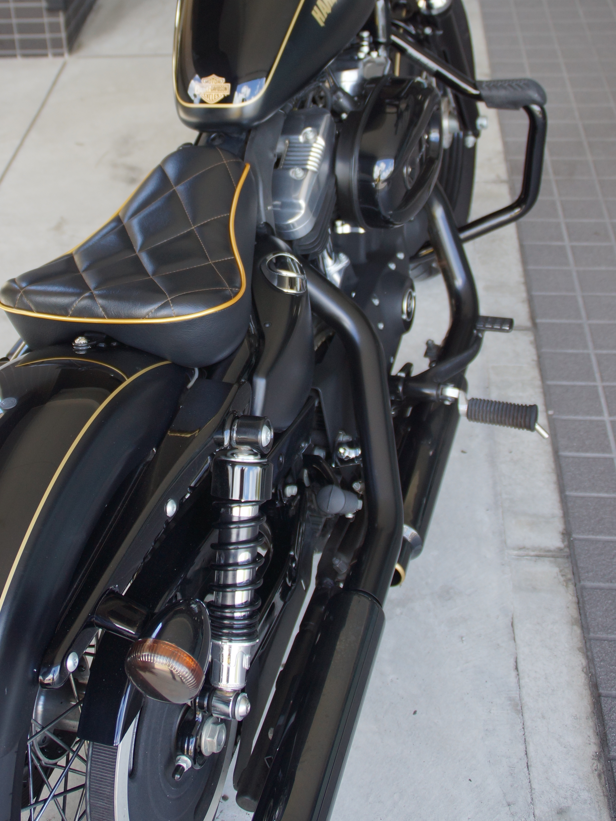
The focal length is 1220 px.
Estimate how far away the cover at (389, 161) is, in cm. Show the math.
Endpoints: (388, 76), (388, 228)
Actual size: about 20.8 cm
Size in the image = 228 - 76 = 152 px
Distance = focal length * actual size / size in the image = 1220 * 20.8 / 152 = 166.9 cm
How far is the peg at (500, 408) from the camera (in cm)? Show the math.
Endpoints: (439, 397), (538, 421)
Actual size: about 14.2 cm
Size in the image = sqrt((538 - 439)^2 + (421 - 397)^2) = 102 px
Distance = focal length * actual size / size in the image = 1220 * 14.2 / 102 = 169.8 cm
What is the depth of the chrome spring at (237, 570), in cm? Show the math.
Endpoints: (244, 416), (235, 691)
Actual size: about 28.4 cm
Size in the image = sqrt((244 - 235)^2 + (691 - 416)^2) = 275 px
Distance = focal length * actual size / size in the image = 1220 * 28.4 / 275 = 126.0 cm
